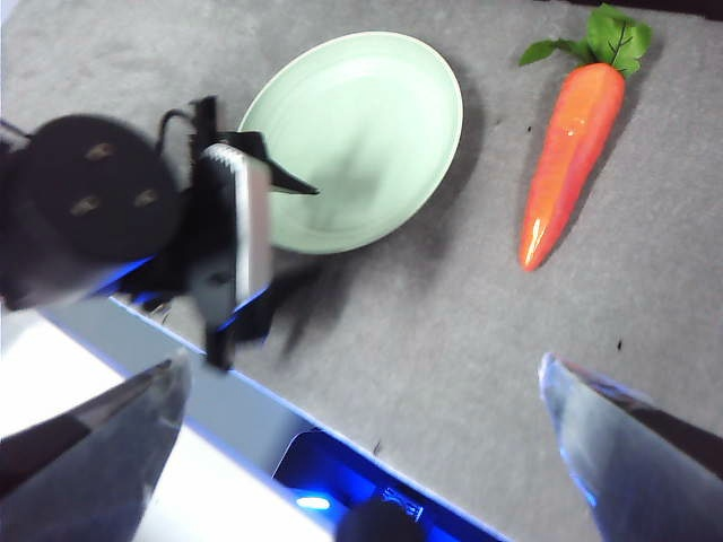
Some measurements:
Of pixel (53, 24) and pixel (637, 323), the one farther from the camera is pixel (53, 24).
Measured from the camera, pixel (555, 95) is 14.8 inches away.
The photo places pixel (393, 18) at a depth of 18.1 inches.
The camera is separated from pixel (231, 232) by 9.0 inches.
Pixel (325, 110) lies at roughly 17.8 inches from the camera.
